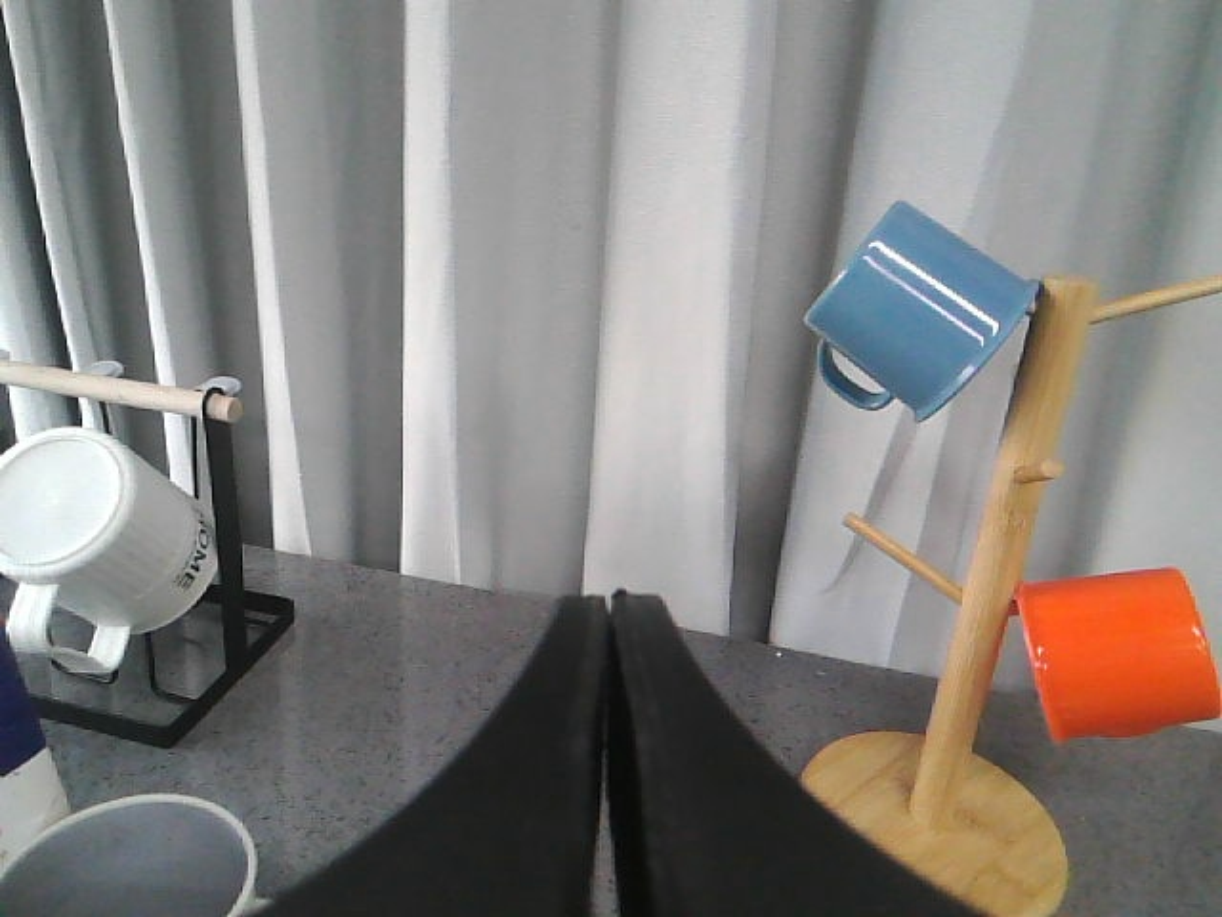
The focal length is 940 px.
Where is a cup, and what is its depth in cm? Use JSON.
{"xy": [919, 310], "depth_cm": 37.2}
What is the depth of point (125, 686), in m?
0.529
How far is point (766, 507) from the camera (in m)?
0.632
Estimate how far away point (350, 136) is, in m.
0.614
